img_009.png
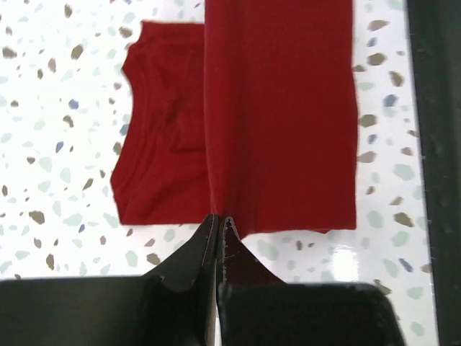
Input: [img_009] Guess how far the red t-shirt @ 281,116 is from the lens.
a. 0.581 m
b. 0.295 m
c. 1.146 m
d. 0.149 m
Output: b
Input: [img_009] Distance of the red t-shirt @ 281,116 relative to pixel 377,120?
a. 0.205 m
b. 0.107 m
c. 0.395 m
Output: b
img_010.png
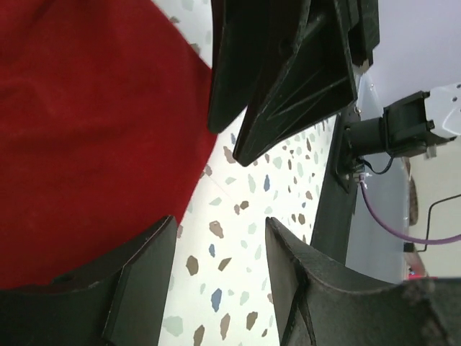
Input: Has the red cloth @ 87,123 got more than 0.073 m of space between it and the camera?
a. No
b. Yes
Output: b
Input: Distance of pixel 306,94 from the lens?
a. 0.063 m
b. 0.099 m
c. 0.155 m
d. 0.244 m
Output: c
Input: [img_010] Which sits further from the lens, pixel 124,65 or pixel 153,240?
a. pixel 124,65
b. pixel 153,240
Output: a
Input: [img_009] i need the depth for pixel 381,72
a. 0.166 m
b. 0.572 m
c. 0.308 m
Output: c
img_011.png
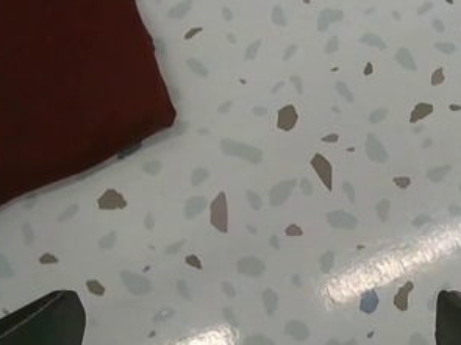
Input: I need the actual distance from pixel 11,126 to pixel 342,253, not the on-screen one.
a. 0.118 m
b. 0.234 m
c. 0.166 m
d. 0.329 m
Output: b
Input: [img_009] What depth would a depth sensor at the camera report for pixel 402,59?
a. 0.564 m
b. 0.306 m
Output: b
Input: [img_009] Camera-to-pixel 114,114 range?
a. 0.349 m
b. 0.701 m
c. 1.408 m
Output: a
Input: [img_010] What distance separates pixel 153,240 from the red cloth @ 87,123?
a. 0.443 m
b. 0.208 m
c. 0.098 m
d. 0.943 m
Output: c
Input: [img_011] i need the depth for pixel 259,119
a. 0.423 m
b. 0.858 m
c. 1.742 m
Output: a
